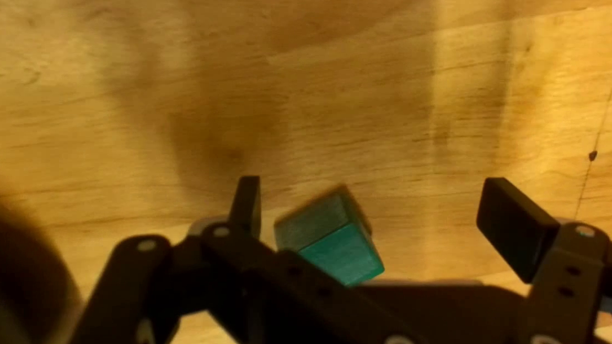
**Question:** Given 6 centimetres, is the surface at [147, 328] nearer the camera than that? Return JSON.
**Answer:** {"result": false}

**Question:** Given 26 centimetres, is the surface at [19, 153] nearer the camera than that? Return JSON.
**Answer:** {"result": true}

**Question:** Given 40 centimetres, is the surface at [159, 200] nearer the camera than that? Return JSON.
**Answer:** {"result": true}

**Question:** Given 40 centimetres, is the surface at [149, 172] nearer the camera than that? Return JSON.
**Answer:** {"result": true}

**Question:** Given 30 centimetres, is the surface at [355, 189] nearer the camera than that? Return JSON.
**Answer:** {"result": true}

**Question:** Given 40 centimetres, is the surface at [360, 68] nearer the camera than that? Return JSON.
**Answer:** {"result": true}

